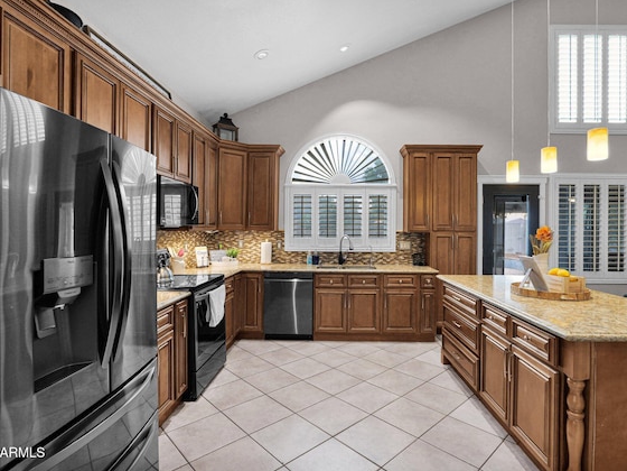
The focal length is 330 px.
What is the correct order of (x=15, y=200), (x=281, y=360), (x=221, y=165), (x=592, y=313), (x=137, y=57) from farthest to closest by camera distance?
(x=221, y=165) > (x=281, y=360) > (x=137, y=57) > (x=592, y=313) > (x=15, y=200)

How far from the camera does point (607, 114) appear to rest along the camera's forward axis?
497 cm

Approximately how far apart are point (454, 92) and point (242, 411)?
16.5ft

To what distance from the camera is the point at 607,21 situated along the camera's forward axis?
496 centimetres

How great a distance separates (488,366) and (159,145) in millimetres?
3362

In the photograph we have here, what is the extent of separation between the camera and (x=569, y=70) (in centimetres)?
497

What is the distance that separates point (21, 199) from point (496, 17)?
20.5 feet

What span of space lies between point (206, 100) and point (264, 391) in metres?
3.66

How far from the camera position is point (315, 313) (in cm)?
441

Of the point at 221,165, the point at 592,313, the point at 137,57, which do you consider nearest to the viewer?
the point at 592,313

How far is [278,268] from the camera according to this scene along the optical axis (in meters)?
4.47

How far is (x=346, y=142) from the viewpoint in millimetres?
5105

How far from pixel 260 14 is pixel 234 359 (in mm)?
3558

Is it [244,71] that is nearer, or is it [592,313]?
[592,313]

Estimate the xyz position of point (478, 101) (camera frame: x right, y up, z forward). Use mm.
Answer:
(2498, 2019, 4984)

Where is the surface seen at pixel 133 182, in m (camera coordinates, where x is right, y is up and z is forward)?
(-0.83, 0.24, 1.56)

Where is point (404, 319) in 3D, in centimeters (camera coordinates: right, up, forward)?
(120, -109, 435)

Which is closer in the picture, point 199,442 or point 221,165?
point 199,442

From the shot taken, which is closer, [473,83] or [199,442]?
[199,442]

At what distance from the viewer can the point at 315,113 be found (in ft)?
16.7

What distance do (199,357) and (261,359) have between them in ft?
3.23

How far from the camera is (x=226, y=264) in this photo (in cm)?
466

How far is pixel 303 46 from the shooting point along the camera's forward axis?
4.06 metres
